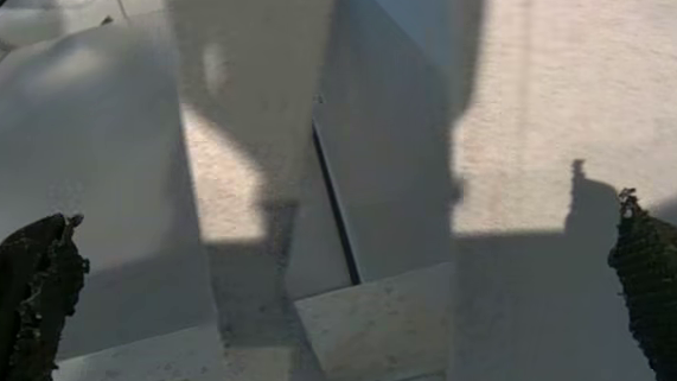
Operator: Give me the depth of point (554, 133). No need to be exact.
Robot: 14 cm
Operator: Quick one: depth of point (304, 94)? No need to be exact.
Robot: 14 cm
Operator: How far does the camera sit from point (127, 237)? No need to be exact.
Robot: 33 cm
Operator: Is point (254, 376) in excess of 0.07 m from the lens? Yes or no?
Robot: yes
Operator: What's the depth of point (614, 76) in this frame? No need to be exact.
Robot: 14 cm
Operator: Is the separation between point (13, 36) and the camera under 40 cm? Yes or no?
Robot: no
